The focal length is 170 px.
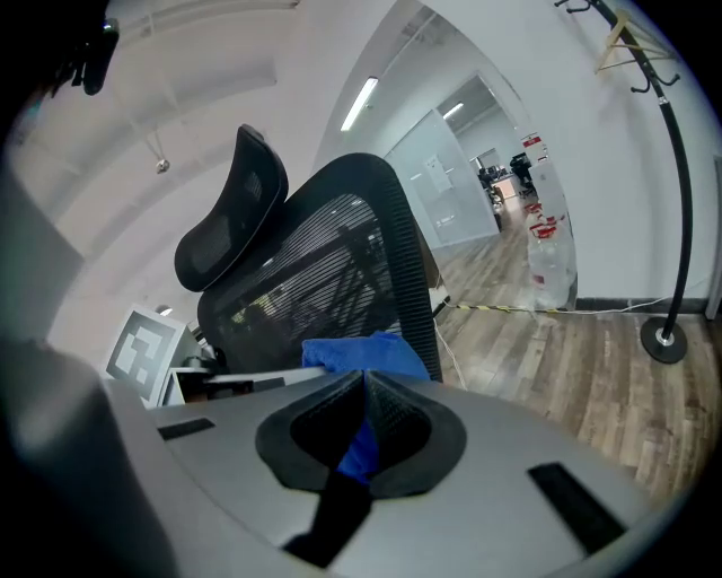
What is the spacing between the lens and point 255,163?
0.15m

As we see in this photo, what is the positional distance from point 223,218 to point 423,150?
347.5cm

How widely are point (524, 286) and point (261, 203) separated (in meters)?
1.73

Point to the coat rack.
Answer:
(683, 175)

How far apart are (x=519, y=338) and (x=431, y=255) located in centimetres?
107.1

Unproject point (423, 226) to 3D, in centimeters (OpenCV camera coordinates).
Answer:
(123.5, -132.9, 353.3)

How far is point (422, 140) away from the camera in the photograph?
2.39 meters

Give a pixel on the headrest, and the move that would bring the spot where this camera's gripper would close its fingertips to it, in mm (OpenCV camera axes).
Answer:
(231, 225), offset (-221, -157, 128)

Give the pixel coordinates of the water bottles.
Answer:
[547, 254]

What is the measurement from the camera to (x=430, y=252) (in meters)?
1.63

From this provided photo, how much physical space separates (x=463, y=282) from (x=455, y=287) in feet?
0.36

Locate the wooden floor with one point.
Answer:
(543, 362)

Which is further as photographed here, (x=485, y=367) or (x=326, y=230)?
(x=485, y=367)

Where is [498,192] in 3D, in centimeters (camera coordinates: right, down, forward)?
(371.4, -268.6, 378.6)

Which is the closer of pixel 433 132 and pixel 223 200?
pixel 223 200

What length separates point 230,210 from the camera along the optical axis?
229 millimetres

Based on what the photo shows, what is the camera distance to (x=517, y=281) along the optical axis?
1.23 m

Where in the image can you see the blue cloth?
(367, 355)

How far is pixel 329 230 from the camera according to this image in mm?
194

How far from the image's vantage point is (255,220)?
0.20 m

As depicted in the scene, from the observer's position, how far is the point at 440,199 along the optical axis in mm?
2878

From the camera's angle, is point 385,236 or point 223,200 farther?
point 223,200
